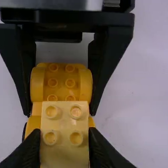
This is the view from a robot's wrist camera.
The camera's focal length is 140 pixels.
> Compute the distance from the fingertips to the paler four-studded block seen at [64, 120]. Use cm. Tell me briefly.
Close to 1.2 cm.
